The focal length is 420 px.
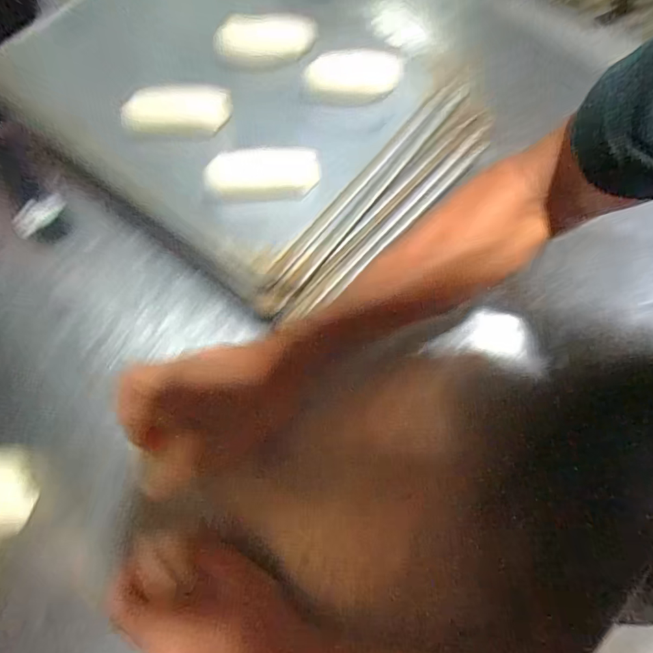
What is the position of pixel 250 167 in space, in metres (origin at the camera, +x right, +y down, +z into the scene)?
(-0.074, -0.155, 0.413)

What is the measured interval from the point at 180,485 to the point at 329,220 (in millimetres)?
271

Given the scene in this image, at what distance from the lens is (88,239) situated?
0.477 m

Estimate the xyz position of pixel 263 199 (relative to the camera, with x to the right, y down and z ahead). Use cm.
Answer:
(-6.2, -12.6, 42.1)

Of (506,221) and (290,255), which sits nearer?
(506,221)

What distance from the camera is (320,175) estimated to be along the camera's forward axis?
42.5 cm

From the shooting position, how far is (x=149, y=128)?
17.47 inches

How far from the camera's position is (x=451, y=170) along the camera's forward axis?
462 mm

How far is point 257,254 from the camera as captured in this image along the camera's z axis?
39.8 centimetres

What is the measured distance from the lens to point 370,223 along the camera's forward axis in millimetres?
433

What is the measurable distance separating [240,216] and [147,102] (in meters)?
0.150

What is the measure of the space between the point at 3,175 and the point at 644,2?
213.4 cm

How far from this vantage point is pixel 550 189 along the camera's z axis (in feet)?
0.940

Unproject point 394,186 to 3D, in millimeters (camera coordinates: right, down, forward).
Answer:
(71, -147, 445)

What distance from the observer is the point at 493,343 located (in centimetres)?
44.9

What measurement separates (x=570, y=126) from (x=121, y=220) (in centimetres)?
43.6

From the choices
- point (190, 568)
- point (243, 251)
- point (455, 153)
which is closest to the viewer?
point (190, 568)

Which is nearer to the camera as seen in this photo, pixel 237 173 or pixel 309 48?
pixel 237 173

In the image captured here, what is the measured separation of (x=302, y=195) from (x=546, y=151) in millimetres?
221

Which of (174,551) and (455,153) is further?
(455,153)

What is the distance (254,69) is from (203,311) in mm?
283

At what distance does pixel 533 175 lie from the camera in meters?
0.287

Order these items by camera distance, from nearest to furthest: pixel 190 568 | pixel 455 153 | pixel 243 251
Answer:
pixel 190 568 → pixel 243 251 → pixel 455 153
